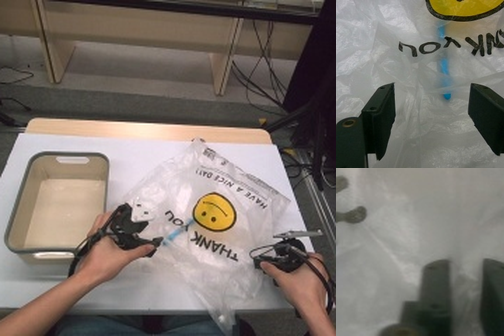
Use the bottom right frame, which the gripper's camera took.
The picture puts the bag @ <353, 270> at a depth of 4.8 inches.
Of pixel <442, 329> and pixel <360, 329>, the camera is farther from pixel <360, 329>.
Given pixel <485, 249> and pixel <491, 328>, the farther one from the lens is pixel <485, 249>.
